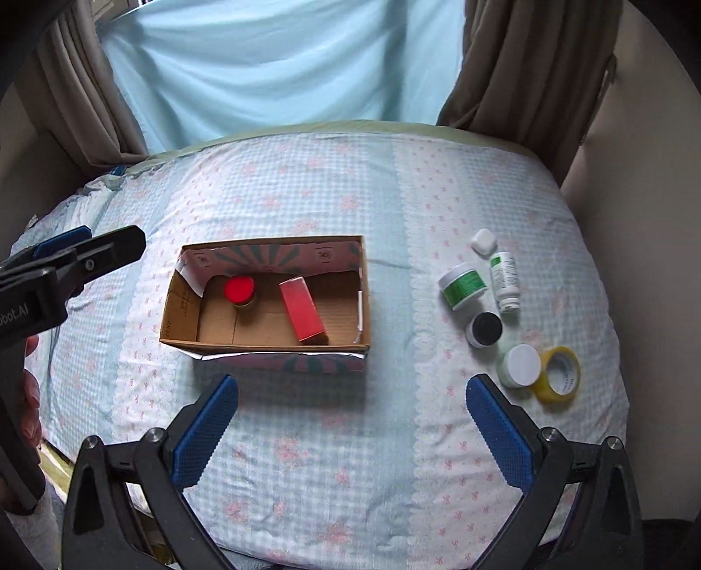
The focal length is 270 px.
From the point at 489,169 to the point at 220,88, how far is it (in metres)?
0.96

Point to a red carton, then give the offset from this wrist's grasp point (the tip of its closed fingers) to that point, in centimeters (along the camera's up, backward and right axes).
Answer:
[303, 317], offset (1.2, -27.0, -7.2)

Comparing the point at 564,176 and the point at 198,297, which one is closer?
the point at 198,297

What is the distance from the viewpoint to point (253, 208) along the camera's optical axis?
54.0cm

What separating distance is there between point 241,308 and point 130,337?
0.29m

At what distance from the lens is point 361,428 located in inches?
14.56

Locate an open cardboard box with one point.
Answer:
(366, 298)

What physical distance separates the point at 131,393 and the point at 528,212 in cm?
96.0

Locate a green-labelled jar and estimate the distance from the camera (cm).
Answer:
(462, 286), 39.0 cm

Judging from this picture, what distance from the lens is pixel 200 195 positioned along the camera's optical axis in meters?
0.57

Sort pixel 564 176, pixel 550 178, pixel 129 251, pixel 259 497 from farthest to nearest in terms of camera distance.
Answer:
pixel 564 176
pixel 550 178
pixel 259 497
pixel 129 251

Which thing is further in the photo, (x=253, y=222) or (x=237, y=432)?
(x=253, y=222)

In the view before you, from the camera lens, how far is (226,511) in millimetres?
303

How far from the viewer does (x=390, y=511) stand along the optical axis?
12.12 inches

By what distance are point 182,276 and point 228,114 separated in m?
0.83

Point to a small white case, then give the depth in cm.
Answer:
(483, 241), 47.0 cm

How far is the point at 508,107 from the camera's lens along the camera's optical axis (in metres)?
0.55

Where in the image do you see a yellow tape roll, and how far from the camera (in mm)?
[561,374], 370 mm

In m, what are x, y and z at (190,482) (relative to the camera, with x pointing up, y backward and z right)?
(-0.060, -0.062, -0.053)

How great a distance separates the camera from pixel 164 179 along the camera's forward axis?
2.040 feet

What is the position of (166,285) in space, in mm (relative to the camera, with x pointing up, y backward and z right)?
(34, -475, -393)

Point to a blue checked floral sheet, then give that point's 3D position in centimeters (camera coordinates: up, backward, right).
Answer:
(307, 184), at (26.1, -56.0, -9.8)

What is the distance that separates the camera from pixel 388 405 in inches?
15.09
